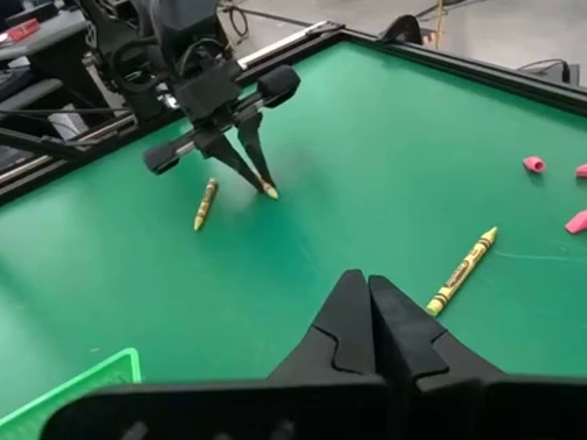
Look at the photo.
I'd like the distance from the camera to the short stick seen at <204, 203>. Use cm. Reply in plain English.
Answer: The short stick seen at <204, 203> sits about 52.1 centimetres away.
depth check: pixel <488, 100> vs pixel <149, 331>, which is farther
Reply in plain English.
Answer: My answer is pixel <488, 100>.
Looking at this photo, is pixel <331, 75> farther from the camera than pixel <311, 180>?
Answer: Yes
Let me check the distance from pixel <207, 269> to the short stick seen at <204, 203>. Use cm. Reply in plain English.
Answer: 10.9 centimetres
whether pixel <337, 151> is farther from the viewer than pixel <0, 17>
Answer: No
